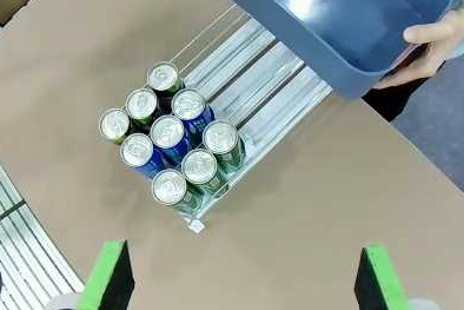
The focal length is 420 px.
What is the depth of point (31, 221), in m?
0.89
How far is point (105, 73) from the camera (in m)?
0.83
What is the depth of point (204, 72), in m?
0.80
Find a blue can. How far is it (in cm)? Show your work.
Position in the image: (139, 153)
Endpoints: (130, 166), (155, 146)
Size in the image = sqrt((155 - 130)**2 + (166 - 146)**2) = 32 px
True size ~ 4.8 cm
Depth = focal length * true size / size in the image = 420 * 4.8 / 32 = 63.0 cm
